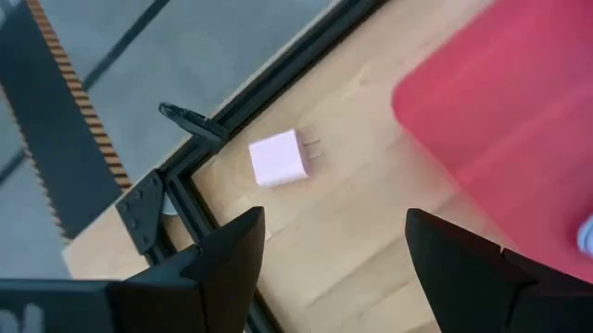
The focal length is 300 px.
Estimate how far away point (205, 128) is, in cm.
25.8
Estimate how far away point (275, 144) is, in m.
0.240
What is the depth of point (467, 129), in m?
0.224
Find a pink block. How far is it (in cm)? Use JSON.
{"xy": [279, 158], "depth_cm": 23.9}
